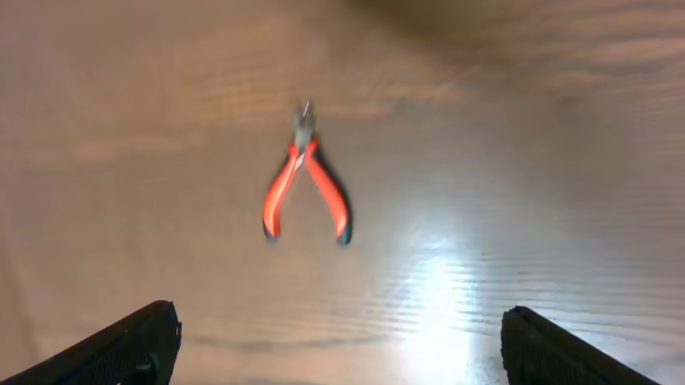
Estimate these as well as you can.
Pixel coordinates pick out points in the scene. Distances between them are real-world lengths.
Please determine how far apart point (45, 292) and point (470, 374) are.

Around 461 mm

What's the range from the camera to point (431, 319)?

Around 286 mm

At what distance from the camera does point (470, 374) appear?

Around 286 mm

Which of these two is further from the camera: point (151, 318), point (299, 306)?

Point (299, 306)

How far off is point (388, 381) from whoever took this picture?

Around 308 mm

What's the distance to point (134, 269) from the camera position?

Around 364 mm

